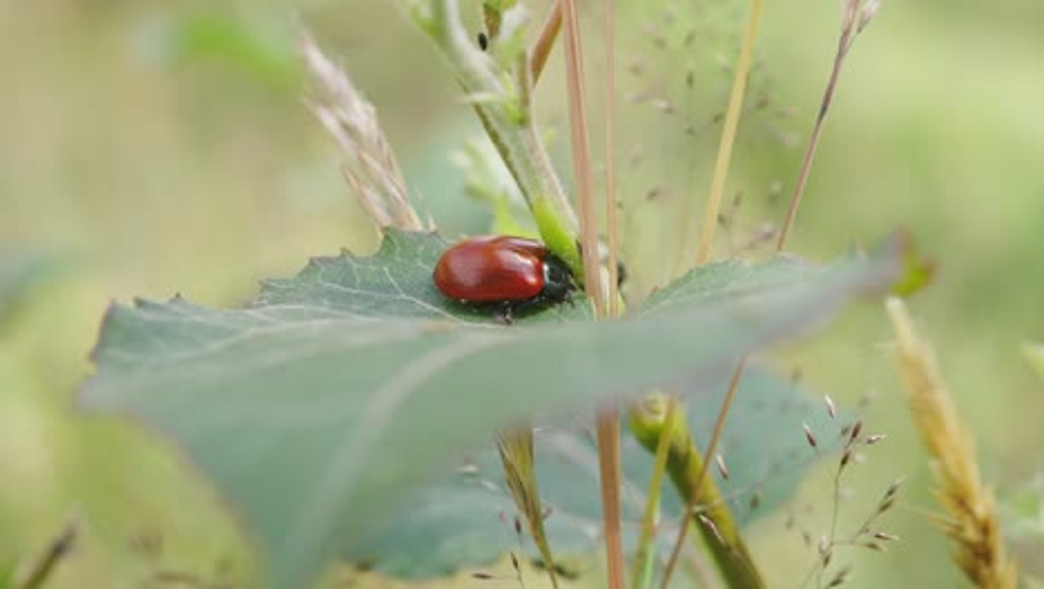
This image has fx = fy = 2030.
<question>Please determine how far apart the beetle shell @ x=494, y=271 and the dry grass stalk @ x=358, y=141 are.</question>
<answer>1.5 centimeters</answer>
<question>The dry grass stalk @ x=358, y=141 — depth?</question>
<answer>16.7 centimeters</answer>
